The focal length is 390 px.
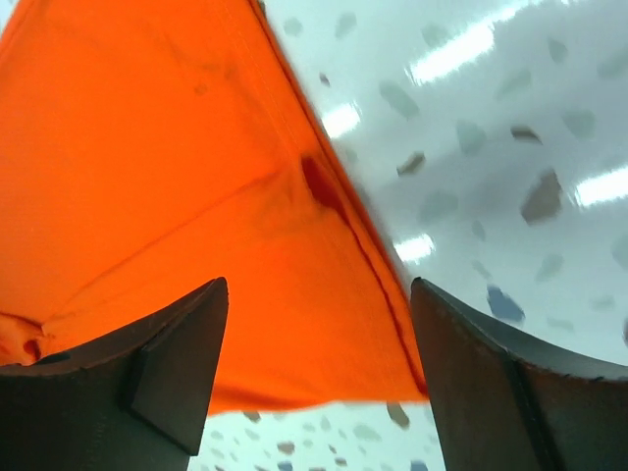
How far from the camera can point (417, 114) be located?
15.9 cm

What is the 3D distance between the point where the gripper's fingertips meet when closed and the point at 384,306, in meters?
0.066

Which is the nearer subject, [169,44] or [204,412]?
[204,412]

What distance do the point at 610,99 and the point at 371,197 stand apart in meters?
0.096

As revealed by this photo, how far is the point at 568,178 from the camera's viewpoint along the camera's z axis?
14.5 cm

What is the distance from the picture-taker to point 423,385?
213 millimetres

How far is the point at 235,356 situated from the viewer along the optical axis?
0.278 metres

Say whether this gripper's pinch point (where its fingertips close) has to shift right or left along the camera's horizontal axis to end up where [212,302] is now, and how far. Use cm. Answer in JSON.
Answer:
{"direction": "left", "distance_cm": 3.5}

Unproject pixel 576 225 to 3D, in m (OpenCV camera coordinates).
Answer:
(0.101, -0.006, 0.151)

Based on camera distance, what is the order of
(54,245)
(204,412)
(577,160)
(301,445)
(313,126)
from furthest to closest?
(54,245) > (301,445) > (313,126) > (577,160) > (204,412)

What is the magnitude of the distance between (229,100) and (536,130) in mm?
139

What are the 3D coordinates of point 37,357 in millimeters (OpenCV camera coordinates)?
(-310, 127, 416)

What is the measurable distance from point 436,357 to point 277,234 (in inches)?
4.72

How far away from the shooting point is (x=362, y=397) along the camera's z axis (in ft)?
0.781

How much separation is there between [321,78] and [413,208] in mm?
71

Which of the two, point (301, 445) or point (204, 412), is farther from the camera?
point (301, 445)

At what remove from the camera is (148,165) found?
23.6 cm

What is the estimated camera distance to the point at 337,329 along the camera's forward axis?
0.225 meters

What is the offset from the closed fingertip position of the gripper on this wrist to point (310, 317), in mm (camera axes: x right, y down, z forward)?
(-5, 27, 80)

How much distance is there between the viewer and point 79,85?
23.3 cm

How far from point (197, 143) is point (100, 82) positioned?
0.075m

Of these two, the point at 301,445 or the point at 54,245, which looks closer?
the point at 301,445

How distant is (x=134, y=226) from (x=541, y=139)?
24.6 centimetres

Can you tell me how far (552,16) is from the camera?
0.420 ft

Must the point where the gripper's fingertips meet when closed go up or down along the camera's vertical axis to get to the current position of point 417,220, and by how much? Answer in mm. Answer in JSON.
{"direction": "up", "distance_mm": 28}

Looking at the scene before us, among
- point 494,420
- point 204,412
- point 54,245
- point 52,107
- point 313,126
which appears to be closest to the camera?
point 494,420

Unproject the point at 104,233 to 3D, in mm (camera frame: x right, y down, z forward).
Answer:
(-161, -6, 285)
